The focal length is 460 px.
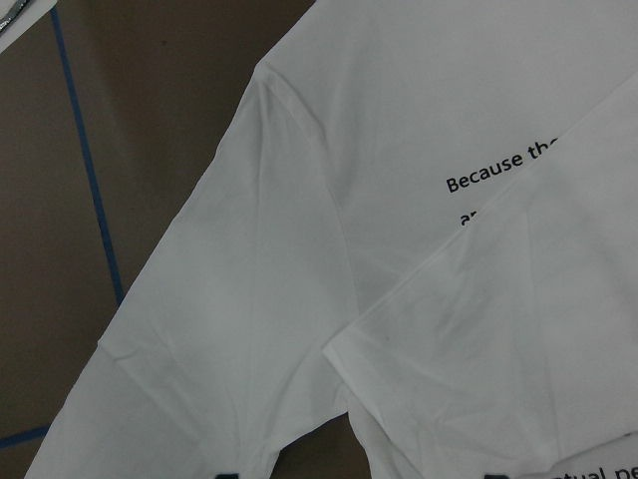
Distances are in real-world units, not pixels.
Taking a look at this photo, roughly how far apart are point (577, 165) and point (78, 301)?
42.9cm

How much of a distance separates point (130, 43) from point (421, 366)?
1.229 feet

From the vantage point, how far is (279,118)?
34.9 centimetres

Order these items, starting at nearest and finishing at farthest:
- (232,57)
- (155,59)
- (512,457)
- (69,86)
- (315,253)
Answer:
(512,457) < (315,253) < (232,57) < (155,59) < (69,86)

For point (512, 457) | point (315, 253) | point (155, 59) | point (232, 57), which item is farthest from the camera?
point (155, 59)

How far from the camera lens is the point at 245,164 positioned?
0.362 m

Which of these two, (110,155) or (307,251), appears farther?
(110,155)

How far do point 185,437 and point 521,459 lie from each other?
0.254 m

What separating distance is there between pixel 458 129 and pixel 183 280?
24.4 cm

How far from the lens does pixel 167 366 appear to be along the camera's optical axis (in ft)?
1.270

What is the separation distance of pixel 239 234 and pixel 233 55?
0.144m

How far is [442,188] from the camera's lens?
0.295 m

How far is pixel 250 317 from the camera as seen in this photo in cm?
35.4

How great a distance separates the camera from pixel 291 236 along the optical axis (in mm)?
341

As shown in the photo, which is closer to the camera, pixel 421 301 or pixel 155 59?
pixel 421 301

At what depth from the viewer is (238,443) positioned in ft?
1.161

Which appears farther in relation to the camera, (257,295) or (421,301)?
(257,295)

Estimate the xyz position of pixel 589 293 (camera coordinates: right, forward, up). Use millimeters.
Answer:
(150, 256, -31)

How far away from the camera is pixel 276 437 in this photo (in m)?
0.338

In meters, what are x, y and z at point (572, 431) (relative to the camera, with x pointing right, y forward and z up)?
(0.141, 0.257, -0.108)

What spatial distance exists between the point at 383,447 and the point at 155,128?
0.316m

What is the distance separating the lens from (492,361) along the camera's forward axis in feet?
0.907

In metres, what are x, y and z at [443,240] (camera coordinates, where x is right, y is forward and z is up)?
(0.078, 0.293, -0.002)
